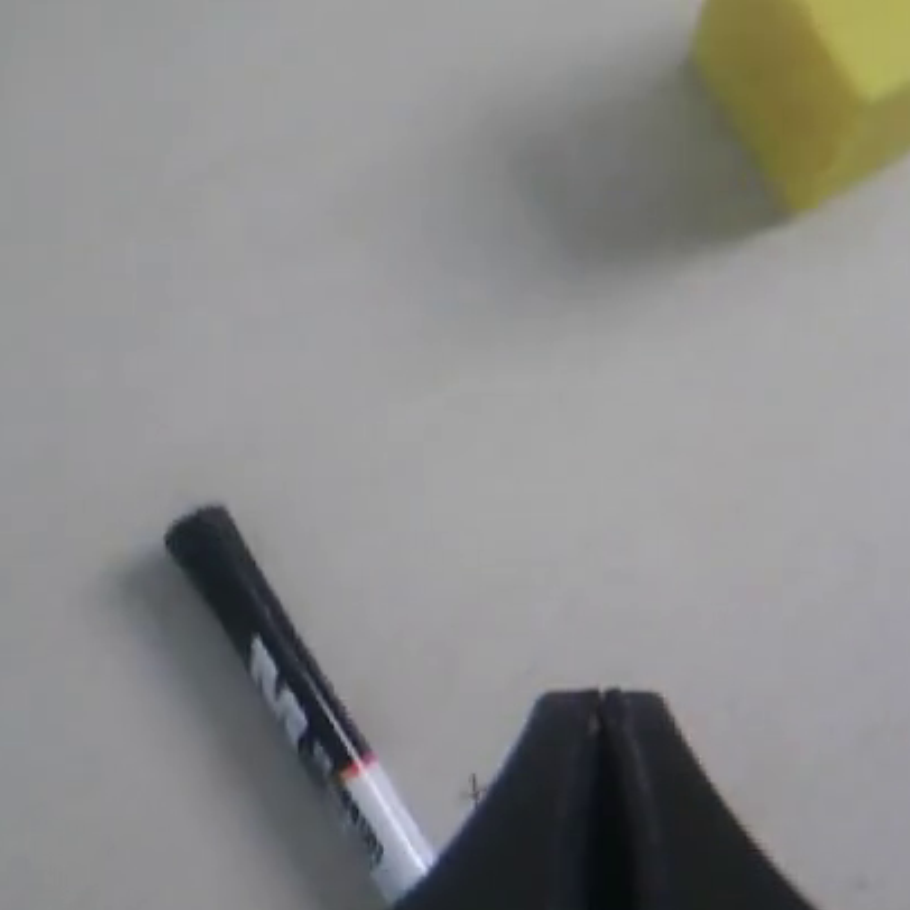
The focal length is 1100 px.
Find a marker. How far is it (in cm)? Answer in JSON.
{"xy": [301, 700], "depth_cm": 27.1}
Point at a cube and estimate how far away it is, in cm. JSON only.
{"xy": [855, 70], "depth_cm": 27.1}
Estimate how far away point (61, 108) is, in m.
0.305
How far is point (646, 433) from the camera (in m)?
0.309
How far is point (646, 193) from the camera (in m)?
0.324
